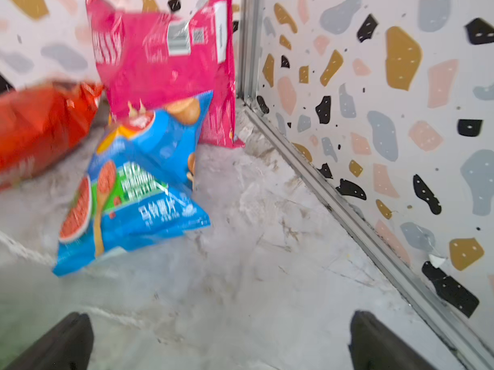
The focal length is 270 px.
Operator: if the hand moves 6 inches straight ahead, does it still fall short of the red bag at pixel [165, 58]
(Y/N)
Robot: Y
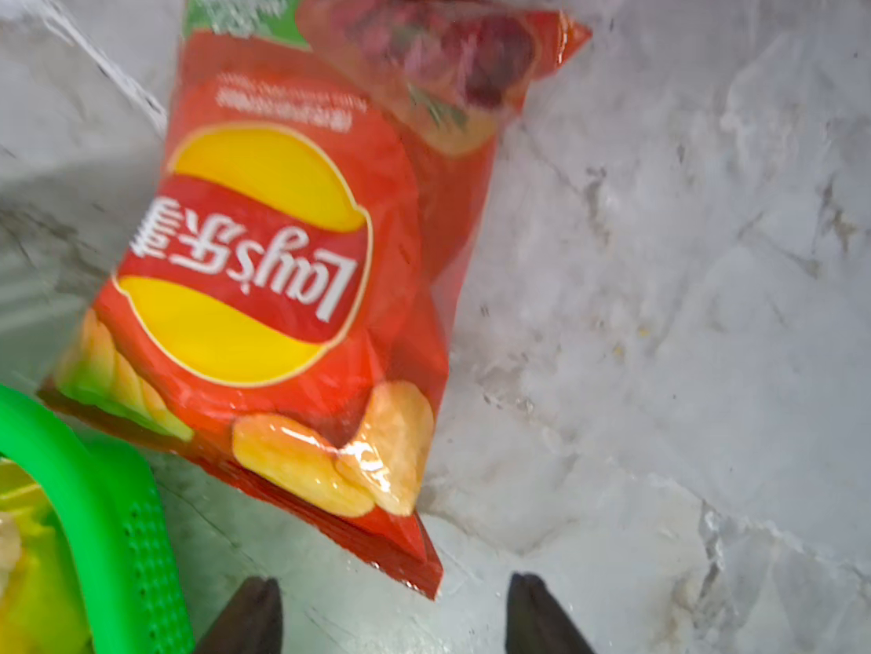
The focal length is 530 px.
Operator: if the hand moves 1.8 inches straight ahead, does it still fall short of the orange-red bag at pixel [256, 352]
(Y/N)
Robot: Y
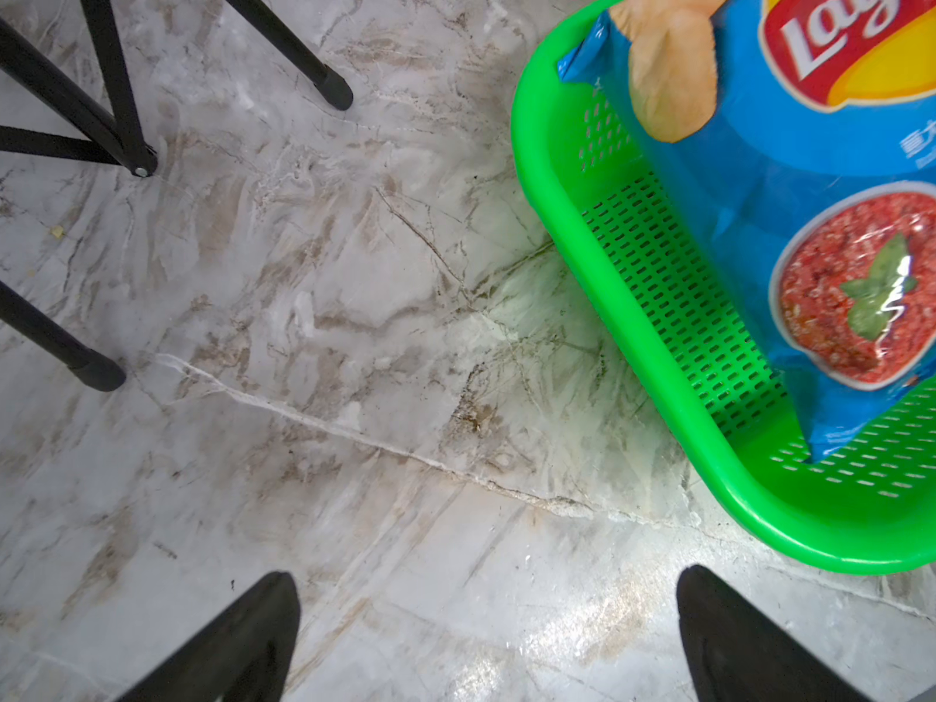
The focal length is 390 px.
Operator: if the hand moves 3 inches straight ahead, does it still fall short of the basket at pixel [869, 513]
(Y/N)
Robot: N
